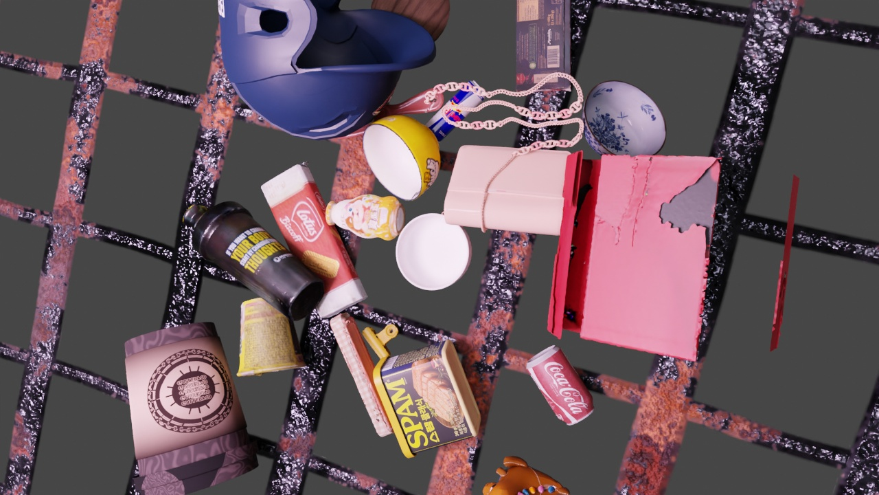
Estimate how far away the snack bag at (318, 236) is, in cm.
93.5
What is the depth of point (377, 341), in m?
0.90
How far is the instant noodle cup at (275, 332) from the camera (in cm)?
93.4
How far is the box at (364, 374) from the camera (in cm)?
90.7
